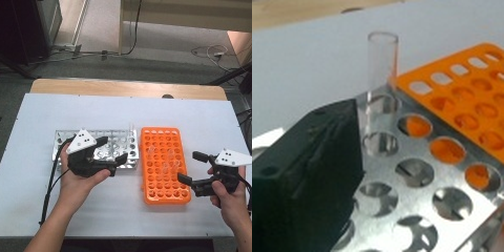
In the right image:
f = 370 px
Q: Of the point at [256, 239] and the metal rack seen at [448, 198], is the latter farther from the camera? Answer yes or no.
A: Yes
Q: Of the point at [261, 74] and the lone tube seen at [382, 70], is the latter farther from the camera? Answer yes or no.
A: No
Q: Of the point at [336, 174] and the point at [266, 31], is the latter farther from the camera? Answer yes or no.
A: Yes
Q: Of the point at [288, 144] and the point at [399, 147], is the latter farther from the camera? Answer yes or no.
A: Yes
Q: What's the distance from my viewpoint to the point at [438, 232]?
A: 15.1 cm
